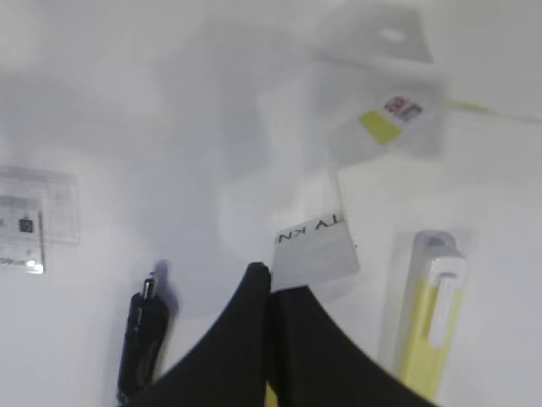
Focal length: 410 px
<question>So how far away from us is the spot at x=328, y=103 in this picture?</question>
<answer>0.142 m</answer>
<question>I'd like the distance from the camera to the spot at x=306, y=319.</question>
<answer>0.085 m</answer>
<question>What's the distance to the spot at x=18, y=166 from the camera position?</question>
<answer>0.157 m</answer>
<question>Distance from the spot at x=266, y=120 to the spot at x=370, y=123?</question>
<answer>0.036 m</answer>
